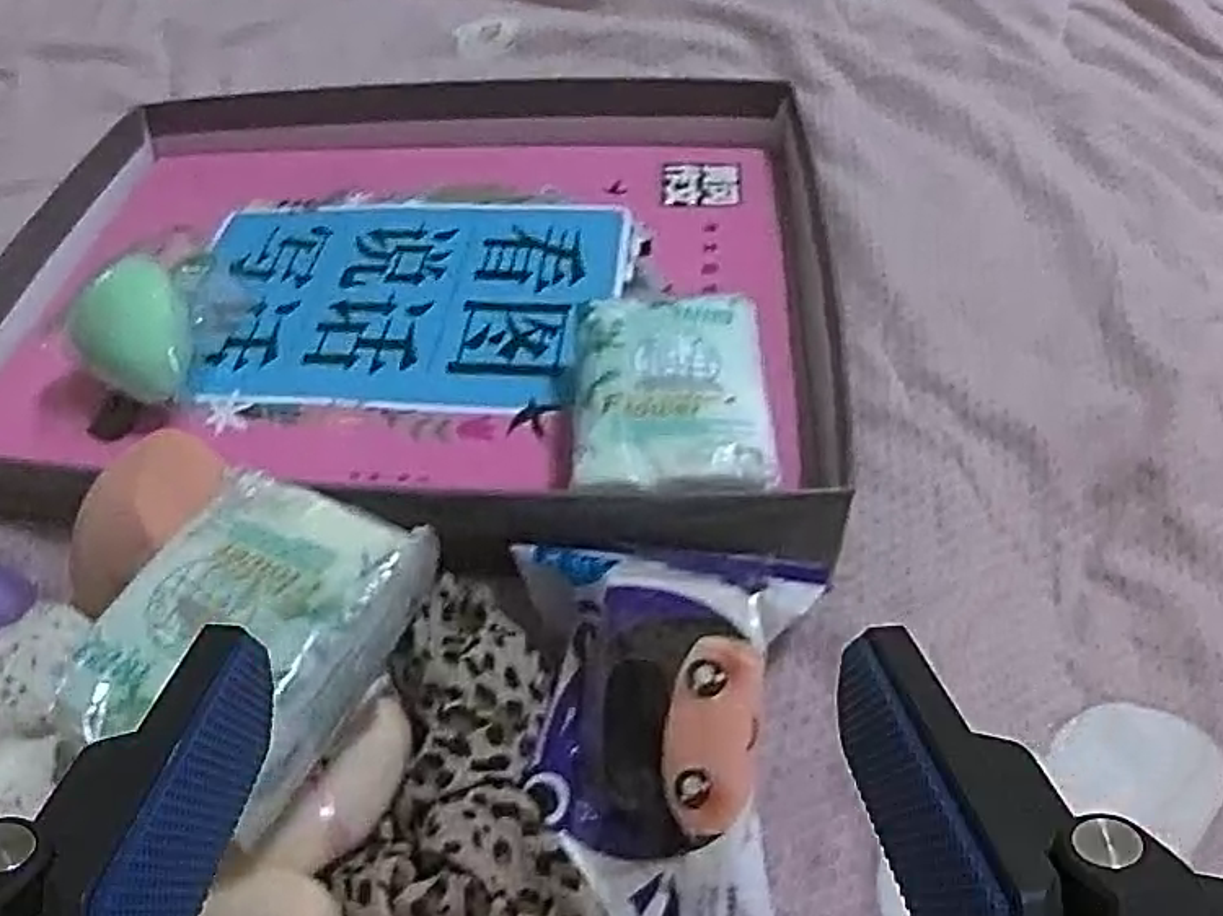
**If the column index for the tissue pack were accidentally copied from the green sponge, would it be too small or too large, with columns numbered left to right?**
Too small.

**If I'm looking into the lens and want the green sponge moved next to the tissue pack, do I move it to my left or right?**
Left.

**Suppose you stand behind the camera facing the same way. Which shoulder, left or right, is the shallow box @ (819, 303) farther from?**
Left.

